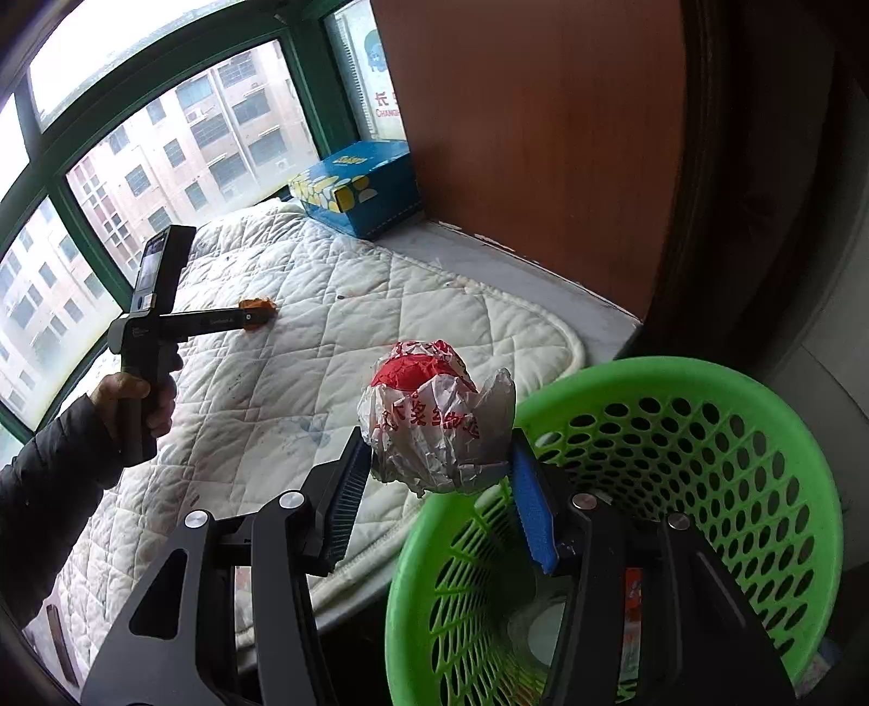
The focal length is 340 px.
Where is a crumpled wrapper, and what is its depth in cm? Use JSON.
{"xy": [440, 422], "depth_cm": 10.2}
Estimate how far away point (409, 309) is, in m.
0.30
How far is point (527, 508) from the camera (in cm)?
8.5
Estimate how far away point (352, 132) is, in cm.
65.9
